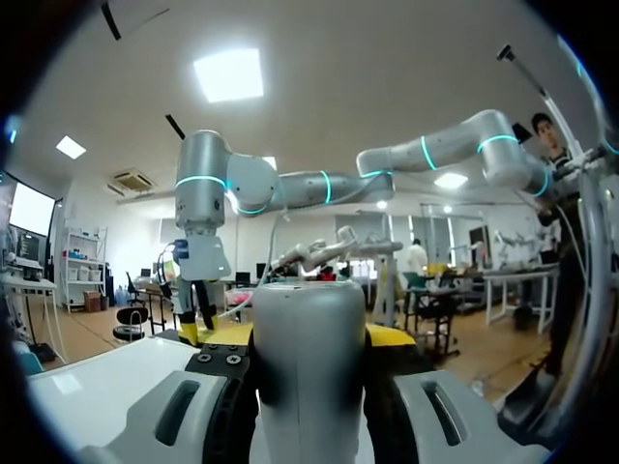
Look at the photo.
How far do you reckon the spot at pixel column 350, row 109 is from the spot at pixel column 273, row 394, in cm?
243.3 cm
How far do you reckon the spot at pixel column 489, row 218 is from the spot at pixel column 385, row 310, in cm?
396.9 cm
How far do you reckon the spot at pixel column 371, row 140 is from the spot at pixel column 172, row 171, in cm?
325.2 cm
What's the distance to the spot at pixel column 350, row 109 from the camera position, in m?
1.928 m
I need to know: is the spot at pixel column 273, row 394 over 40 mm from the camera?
Yes
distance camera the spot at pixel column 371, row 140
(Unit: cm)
248.5 cm
